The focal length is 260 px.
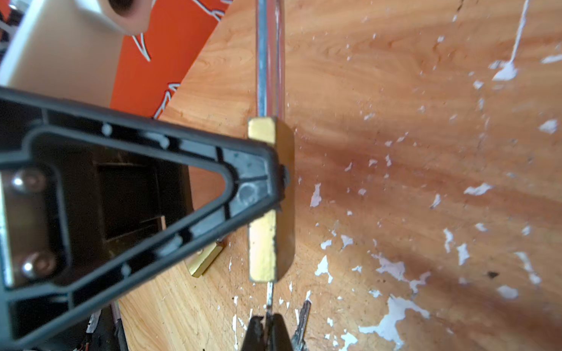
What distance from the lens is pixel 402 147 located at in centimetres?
18.7

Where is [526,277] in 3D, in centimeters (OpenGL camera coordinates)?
(11.1, -4.4, -12.2)

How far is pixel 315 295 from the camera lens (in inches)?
6.85

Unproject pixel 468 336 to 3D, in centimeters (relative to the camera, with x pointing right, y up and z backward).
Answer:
(8.7, -7.1, -12.4)

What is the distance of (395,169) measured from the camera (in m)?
0.182

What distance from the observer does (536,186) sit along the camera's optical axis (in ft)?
0.443

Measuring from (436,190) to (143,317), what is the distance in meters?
0.307

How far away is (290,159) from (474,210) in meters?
0.122

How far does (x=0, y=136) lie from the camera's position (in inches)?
2.44

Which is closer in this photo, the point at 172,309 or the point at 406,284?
the point at 406,284

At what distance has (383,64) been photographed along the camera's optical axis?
0.233m

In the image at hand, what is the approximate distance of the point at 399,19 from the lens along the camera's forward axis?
0.247 meters

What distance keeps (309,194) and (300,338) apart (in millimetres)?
100

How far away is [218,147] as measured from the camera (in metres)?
0.070

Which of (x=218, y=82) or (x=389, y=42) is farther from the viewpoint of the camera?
(x=218, y=82)

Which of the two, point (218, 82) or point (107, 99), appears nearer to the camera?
point (107, 99)

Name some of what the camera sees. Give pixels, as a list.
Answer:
- thin silver key [268,297]

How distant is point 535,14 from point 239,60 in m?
0.356
